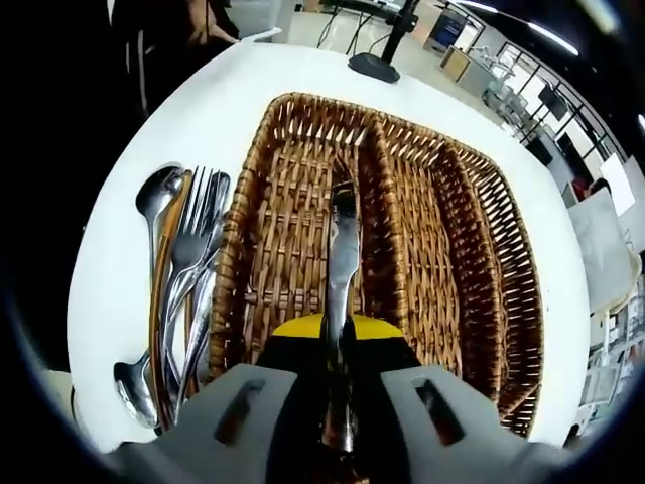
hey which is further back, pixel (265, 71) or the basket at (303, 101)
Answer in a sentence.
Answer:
Of the two, pixel (265, 71) and the basket at (303, 101), the farther is pixel (265, 71).
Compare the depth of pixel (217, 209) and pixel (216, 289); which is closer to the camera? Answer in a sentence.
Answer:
Measured from the camera, the closer of pixel (217, 209) and pixel (216, 289) is pixel (216, 289).
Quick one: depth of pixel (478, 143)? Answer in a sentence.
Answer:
In camera coordinates, pixel (478, 143) has a depth of 31.5 cm.
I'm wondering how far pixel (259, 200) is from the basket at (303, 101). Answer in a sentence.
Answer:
Taking depth into account, the basket at (303, 101) and pixel (259, 200) are 8.7 cm apart.
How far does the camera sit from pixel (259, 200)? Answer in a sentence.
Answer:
Pixel (259, 200) is at a depth of 14.2 cm.
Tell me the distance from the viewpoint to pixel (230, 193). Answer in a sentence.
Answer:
Pixel (230, 193) appears at a camera distance of 14.8 cm.
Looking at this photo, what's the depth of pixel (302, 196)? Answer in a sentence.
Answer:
The depth at pixel (302, 196) is 15.9 cm.
